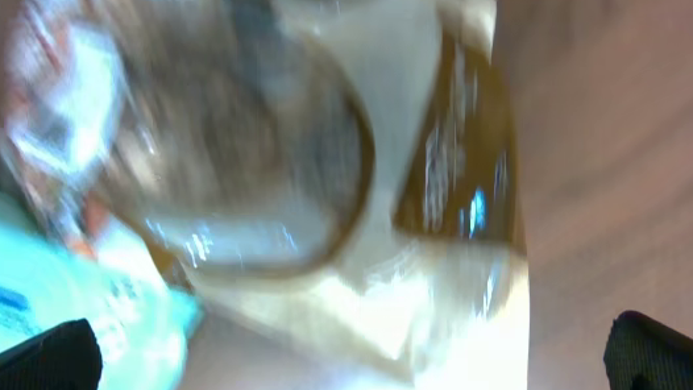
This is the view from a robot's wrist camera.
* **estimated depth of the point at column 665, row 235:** 179 millimeters
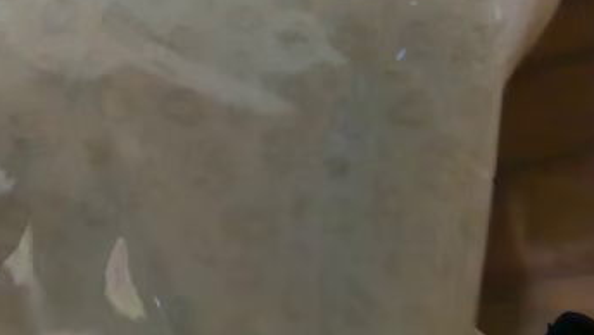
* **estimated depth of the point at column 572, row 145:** 126 millimeters
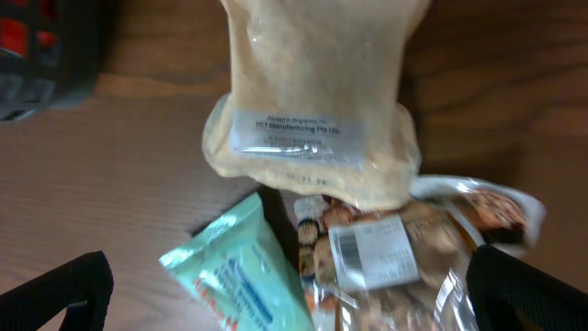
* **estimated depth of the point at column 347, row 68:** 155 millimeters
